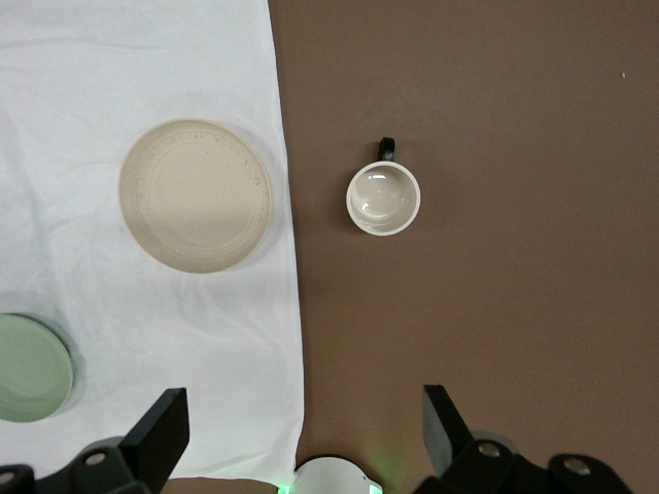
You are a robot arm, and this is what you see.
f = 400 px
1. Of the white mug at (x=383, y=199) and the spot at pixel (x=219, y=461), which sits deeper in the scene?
The spot at pixel (x=219, y=461).
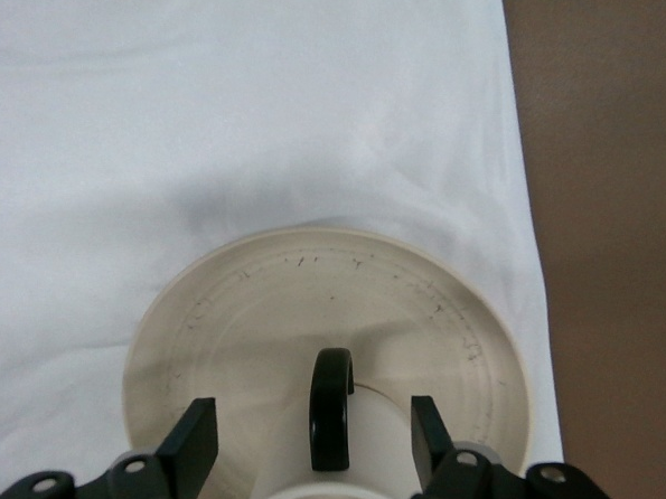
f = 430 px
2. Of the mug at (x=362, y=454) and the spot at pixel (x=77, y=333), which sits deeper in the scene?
The spot at pixel (x=77, y=333).
